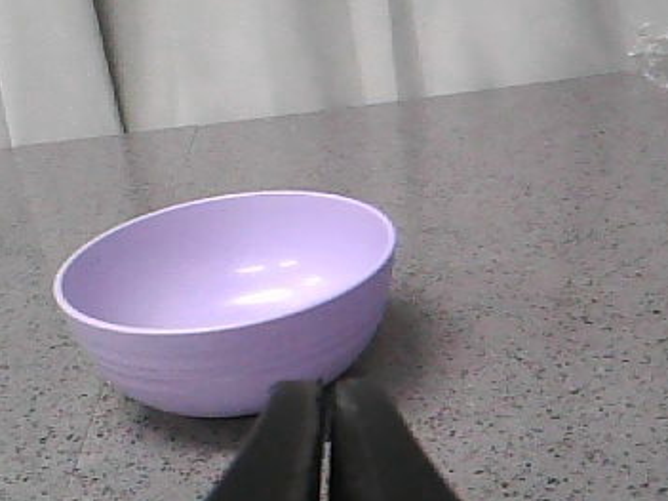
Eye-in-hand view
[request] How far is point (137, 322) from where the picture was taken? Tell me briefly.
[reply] Around 0.41 m.
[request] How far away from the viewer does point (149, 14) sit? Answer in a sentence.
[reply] It's about 0.79 m away.
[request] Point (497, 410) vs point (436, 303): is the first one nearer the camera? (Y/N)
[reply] Y
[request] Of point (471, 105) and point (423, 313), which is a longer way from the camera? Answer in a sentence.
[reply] I'd go with point (471, 105).
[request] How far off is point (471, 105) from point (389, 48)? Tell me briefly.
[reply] About 0.09 m, straight-line.
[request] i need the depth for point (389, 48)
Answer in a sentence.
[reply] It's 0.80 m away.
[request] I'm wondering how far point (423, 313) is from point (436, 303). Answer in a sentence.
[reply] The distance is about 0.01 m.
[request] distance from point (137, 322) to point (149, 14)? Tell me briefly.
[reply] About 0.45 m.
